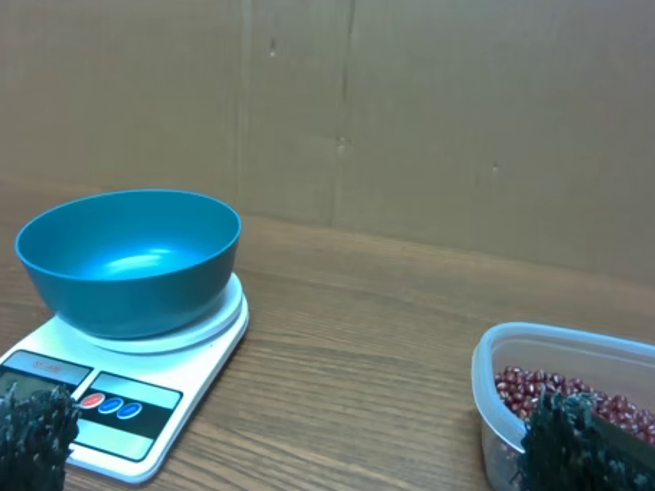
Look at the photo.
Input: Would you say the blue bowl near (127,251) is wider than 19 centimetres? Reply YES or NO.
Output: NO
Input: Give the 3D distance separating the white scale near (137,381) and the blue bowl near (127,251).
Output: 15.4 centimetres
Input: What's the range from the camera to the blue bowl near (127,251)?
Output: 44.4 centimetres
Input: From this vantage point, how far off is the white scale near (137,381)?
Output: 33.0 centimetres
